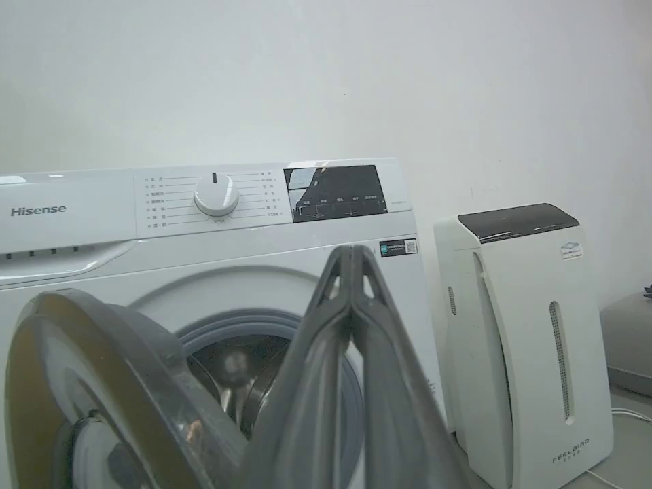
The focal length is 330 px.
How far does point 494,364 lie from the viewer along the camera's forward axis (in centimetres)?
79.2

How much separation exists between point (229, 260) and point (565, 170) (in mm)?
1467

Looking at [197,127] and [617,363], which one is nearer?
[197,127]

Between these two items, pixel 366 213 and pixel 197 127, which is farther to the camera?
pixel 197 127

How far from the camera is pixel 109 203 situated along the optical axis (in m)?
0.421

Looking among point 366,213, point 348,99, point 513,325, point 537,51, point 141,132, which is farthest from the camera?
point 537,51

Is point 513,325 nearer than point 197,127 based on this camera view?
Yes

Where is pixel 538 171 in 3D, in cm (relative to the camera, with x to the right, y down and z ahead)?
(86.7, -29.9, 126.9)

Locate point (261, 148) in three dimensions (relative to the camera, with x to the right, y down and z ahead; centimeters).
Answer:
(-19.5, -29.0, 101.2)

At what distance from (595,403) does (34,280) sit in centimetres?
120.5

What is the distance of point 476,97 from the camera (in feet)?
3.967

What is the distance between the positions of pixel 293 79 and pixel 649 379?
5.171ft

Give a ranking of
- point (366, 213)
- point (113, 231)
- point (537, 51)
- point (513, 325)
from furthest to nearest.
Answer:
point (537, 51) > point (513, 325) > point (366, 213) > point (113, 231)

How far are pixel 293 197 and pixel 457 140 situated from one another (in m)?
0.931

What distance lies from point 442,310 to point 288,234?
0.778 meters

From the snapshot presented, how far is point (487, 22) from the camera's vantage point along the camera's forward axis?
124.0 centimetres

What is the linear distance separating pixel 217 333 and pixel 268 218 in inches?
6.50

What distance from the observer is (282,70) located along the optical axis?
1038mm

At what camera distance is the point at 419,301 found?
515mm

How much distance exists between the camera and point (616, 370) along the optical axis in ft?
3.713

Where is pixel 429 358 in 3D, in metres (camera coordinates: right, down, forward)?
(0.161, 0.179, 0.513)

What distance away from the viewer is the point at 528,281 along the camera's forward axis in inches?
31.05

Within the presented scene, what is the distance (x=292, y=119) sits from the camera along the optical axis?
1039 mm
